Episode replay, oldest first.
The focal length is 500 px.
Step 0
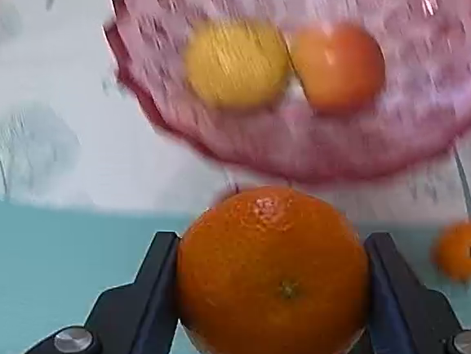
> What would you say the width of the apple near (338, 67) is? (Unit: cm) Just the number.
5.9
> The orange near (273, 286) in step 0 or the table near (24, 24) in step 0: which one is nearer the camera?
orange
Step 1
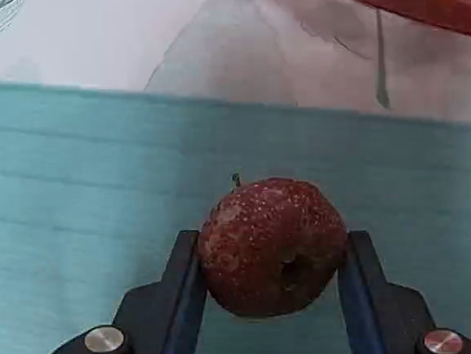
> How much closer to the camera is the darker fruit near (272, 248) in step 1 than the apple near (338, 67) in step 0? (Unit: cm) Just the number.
22.0
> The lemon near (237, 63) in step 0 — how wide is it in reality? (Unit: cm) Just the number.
7.1
